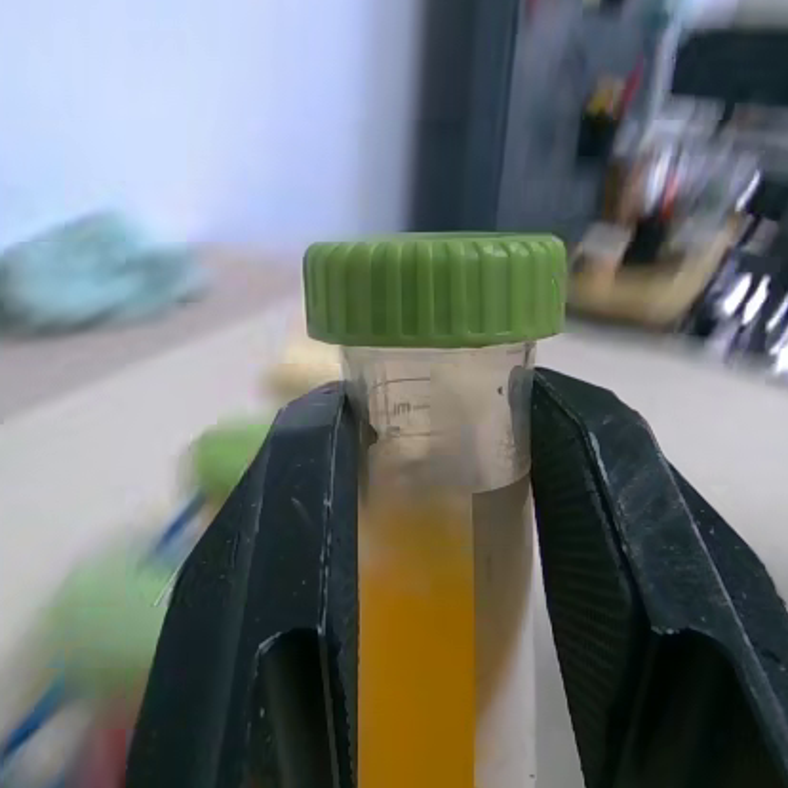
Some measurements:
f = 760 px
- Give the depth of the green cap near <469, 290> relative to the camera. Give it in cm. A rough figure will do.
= 8
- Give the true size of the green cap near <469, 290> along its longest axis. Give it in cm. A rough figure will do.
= 3
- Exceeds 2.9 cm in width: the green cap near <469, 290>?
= Nope
